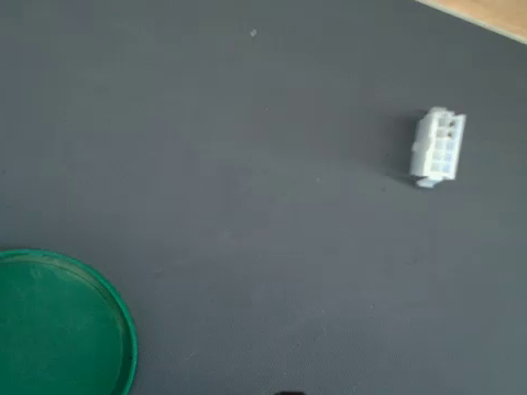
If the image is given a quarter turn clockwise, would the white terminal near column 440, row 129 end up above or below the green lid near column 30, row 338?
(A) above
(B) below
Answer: B
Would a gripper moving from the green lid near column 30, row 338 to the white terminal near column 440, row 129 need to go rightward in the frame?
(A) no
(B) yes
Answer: B
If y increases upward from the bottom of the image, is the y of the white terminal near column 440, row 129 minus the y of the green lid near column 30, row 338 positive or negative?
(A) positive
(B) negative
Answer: A
